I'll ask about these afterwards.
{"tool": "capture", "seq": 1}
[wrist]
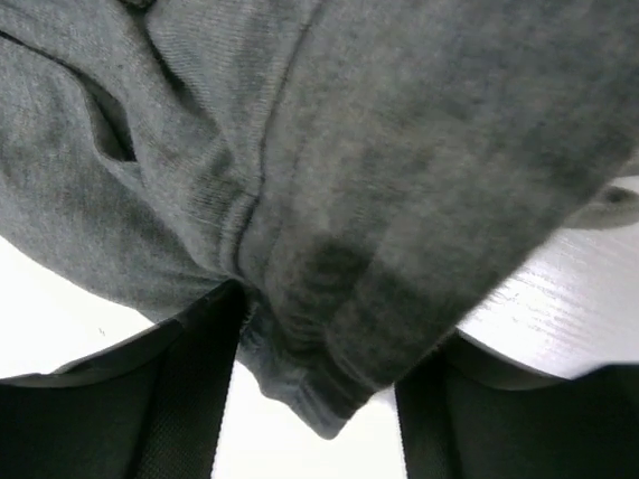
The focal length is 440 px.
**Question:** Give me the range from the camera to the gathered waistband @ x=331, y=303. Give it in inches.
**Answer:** 4 inches or so.

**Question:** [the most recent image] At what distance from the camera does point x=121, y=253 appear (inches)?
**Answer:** 6 inches.

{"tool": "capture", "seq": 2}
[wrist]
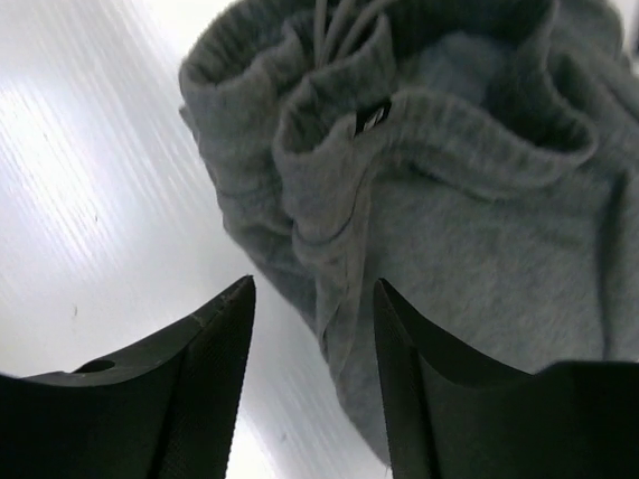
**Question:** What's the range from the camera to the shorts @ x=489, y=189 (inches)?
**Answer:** Approximately 8 inches.

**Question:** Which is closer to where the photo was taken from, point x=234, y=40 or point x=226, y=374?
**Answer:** Going with point x=226, y=374.

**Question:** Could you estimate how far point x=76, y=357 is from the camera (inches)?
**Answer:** 10 inches, roughly.

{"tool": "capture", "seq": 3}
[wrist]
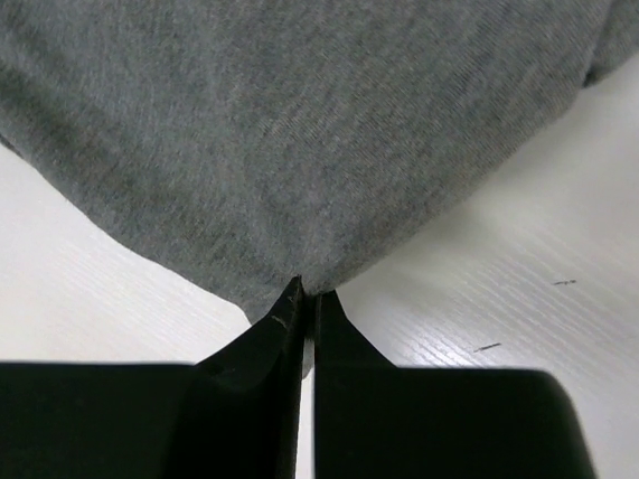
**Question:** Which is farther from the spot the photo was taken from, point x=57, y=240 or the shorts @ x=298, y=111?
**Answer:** My answer is point x=57, y=240.

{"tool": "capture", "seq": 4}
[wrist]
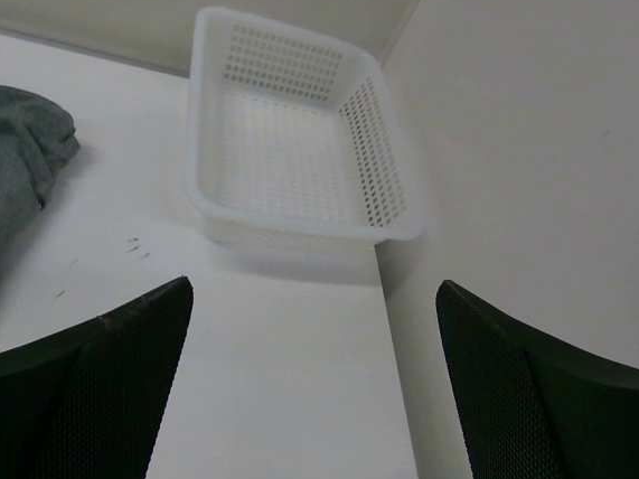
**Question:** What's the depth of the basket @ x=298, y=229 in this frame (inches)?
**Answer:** 17 inches from the camera.

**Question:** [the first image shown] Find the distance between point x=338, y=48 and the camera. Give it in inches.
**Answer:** I'd estimate 3 inches.

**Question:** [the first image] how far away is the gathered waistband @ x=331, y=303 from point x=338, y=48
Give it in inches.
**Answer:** Roughly 2 inches.

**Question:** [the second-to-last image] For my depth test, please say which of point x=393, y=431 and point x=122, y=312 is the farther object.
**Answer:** The more distant is point x=122, y=312.

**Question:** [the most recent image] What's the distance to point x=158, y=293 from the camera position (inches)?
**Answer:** The camera is 5 inches from point x=158, y=293.

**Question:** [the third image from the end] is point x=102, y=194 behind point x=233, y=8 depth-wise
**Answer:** Yep.

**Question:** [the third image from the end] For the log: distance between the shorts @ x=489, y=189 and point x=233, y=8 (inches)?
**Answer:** The distance is about 6 inches.

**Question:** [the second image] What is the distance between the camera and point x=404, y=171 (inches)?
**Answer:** It's about 9 inches away.

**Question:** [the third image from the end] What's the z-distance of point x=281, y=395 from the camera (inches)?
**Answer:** Depth: 11 inches.

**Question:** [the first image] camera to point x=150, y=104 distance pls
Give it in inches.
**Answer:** 4 inches or so.

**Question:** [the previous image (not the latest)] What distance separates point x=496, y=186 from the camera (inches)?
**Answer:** About 6 inches from the camera.

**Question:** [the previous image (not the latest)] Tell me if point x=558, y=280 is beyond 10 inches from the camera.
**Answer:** Nope.

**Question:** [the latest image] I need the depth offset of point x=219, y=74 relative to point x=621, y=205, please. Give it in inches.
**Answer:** Roughly 12 inches.

